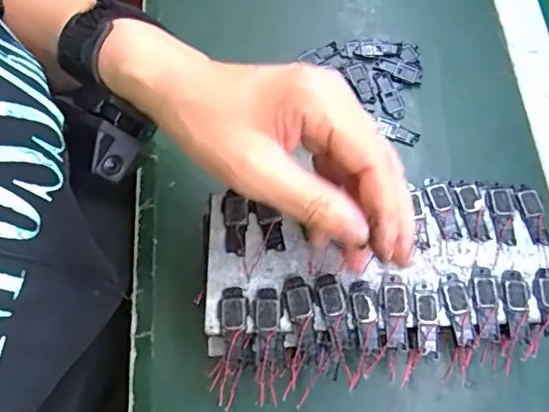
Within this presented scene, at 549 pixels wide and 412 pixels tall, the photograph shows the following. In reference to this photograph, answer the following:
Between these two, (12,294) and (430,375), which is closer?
(12,294)

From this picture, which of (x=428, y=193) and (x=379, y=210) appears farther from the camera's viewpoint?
(x=428, y=193)

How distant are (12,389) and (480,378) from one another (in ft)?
0.84

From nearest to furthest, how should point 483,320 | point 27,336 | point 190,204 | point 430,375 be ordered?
point 27,336
point 483,320
point 430,375
point 190,204

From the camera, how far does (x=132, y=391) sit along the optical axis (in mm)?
340

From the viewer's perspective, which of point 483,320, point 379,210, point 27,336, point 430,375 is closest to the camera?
point 379,210

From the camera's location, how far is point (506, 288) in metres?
0.29

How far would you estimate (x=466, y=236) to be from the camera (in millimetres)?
302

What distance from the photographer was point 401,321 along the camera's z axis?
286mm

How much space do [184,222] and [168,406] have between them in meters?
0.12

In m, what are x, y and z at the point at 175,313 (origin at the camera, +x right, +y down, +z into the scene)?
(-0.062, 0.068, 0.355)

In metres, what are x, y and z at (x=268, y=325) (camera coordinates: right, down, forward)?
(-0.002, 0.063, 0.288)

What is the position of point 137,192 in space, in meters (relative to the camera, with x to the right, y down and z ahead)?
(-0.094, -0.010, 0.381)

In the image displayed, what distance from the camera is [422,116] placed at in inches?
15.40

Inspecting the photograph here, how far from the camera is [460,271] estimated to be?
29.6cm

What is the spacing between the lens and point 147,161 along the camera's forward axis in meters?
0.39

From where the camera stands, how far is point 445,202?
305 mm

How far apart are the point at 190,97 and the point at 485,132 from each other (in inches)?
9.55

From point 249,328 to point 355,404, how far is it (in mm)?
94

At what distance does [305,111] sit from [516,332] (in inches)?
6.98

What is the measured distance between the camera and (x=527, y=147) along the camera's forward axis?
37.8cm

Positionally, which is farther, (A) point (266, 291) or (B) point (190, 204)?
(B) point (190, 204)

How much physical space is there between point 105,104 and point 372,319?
0.19m
